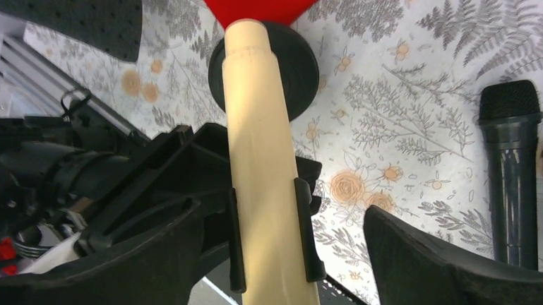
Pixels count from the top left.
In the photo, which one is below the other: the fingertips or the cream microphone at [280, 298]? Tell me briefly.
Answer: The cream microphone at [280, 298] appears below the fingertips in the photo.
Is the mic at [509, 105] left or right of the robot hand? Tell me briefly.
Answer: The mic at [509, 105] lies to the gripper's right.
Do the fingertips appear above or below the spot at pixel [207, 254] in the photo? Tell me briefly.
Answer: The fingertips appear above the spot at pixel [207, 254] in the photo.
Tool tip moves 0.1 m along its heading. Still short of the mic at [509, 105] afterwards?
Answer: yes
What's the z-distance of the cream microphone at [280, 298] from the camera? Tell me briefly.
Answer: In this image, the depth of the cream microphone at [280, 298] is roughly 0.121 m.
